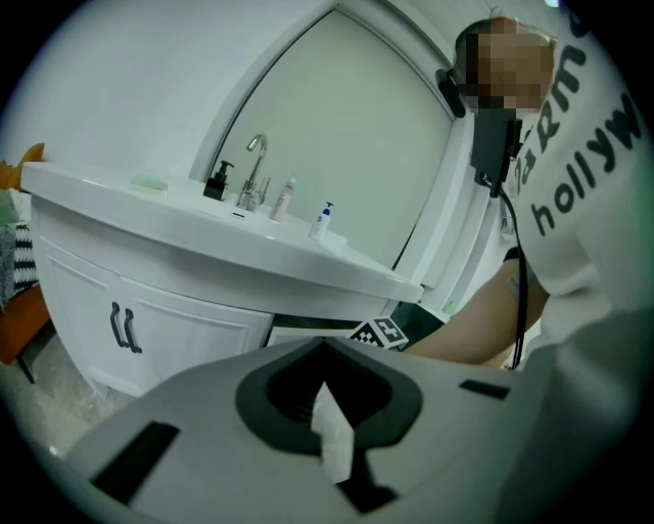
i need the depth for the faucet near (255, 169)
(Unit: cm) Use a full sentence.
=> As far as I can tell, the faucet near (255, 169) is 48.6 centimetres from the camera.
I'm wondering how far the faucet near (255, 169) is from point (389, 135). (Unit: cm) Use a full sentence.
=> Measured in 3D, the distance from point (389, 135) to the faucet near (255, 169) is 100.0 centimetres.
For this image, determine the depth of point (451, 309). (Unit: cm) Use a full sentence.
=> The scene depth at point (451, 309) is 215.6 centimetres.
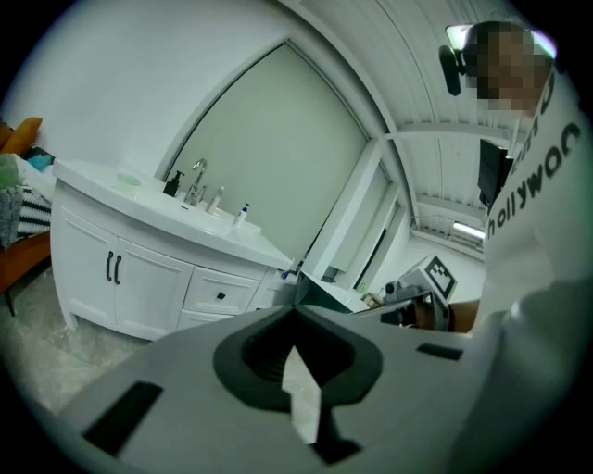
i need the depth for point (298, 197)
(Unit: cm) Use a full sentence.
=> As far as I can tell, point (298, 197) is 136.6 centimetres from the camera.
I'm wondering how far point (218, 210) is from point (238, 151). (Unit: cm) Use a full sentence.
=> Measured in 3D, the distance from point (238, 151) to point (218, 210) is 50.4 centimetres.
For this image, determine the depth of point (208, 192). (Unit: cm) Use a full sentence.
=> The scene depth at point (208, 192) is 91.4 centimetres.
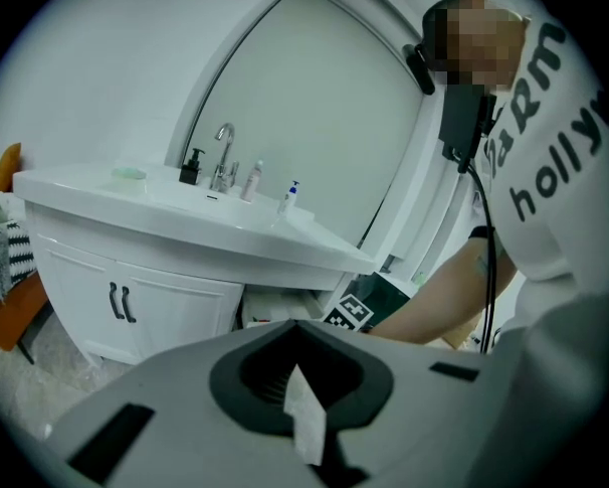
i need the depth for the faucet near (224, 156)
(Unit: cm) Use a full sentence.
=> As far as I can tell, the faucet near (224, 156) is 51.0 centimetres from the camera.
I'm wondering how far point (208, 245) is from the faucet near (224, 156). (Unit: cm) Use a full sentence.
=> Measured in 3D, the distance from the faucet near (224, 156) to point (208, 245) is 47.6 centimetres.
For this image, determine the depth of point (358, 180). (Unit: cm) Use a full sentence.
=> The scene depth at point (358, 180) is 114.8 centimetres.
